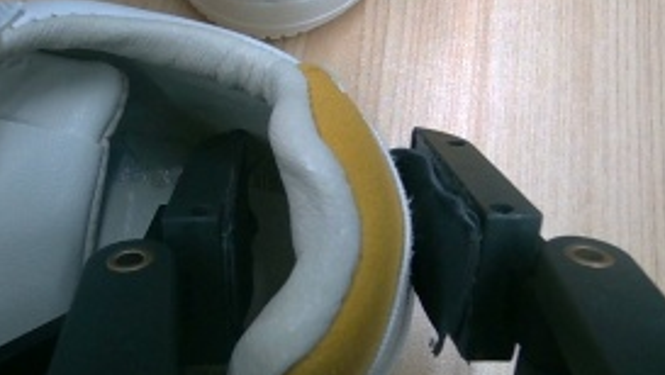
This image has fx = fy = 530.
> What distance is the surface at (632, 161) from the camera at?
0.136m
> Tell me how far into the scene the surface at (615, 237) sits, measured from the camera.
0.130m
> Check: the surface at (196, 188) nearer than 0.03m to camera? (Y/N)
N
